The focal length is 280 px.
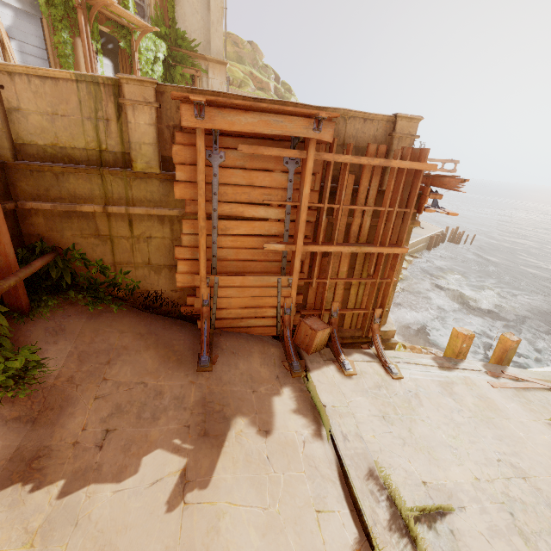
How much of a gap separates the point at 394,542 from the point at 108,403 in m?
4.29

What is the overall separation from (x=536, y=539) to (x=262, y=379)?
14.8 feet

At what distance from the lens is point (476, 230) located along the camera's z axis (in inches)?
1754

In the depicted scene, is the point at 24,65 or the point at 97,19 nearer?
the point at 24,65

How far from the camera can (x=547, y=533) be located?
157 inches

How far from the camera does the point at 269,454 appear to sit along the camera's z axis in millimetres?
3975

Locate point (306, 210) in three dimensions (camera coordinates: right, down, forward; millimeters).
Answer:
(623, -1324, 5613)

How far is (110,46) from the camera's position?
36.1 ft

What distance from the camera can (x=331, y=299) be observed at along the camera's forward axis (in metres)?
7.04

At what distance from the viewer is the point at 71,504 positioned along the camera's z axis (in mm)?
3104

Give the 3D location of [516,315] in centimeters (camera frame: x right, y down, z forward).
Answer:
(1486, 246, 1695)

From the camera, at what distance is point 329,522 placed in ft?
11.3

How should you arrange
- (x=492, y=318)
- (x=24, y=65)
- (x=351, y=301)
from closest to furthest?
(x=24, y=65) → (x=351, y=301) → (x=492, y=318)

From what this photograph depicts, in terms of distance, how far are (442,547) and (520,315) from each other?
18.7 metres

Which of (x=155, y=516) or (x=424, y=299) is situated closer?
(x=155, y=516)

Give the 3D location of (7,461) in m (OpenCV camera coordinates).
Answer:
(-3.20, 2.22, 3.29)

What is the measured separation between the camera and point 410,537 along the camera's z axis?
136 inches

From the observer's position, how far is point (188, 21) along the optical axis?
13.6 m

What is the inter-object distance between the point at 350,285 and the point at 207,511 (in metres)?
5.32

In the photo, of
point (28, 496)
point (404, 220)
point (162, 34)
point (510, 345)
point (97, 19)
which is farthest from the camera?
point (162, 34)

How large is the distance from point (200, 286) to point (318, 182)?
10.9 feet

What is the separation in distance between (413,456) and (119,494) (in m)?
4.38

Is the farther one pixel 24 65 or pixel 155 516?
pixel 24 65
